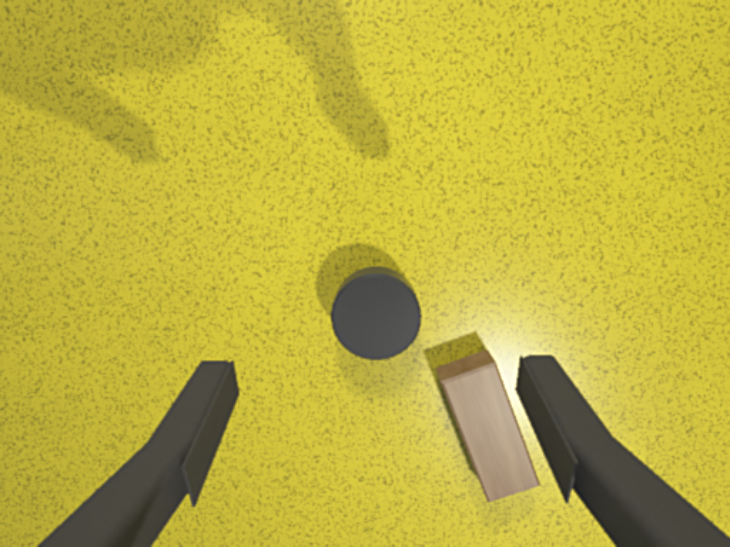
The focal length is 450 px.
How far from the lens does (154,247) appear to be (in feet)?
0.753

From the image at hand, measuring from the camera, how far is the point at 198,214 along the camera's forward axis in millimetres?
225

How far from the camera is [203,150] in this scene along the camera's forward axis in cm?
21.9

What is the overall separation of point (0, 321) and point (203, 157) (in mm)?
144

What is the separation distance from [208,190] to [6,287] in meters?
0.122

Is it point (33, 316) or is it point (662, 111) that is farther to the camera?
point (33, 316)

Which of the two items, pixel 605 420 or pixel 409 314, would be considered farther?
pixel 605 420

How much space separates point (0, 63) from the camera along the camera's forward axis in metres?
0.212

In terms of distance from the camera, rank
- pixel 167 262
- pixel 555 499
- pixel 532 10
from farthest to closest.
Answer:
pixel 555 499
pixel 167 262
pixel 532 10

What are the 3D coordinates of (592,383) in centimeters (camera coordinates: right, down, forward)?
(12.2, 6.0, 24.0)

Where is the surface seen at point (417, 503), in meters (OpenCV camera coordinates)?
(0.030, 0.133, 0.258)

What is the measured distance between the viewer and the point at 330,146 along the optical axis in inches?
8.56

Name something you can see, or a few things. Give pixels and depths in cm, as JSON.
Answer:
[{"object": "cylinder", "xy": [375, 314], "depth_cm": 21.3}, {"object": "block", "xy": [488, 425], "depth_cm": 22.5}]

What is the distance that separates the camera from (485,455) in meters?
0.229

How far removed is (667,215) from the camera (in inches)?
8.71

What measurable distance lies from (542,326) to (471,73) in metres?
0.132

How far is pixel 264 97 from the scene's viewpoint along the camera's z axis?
0.700ft

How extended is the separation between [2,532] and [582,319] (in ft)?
1.172
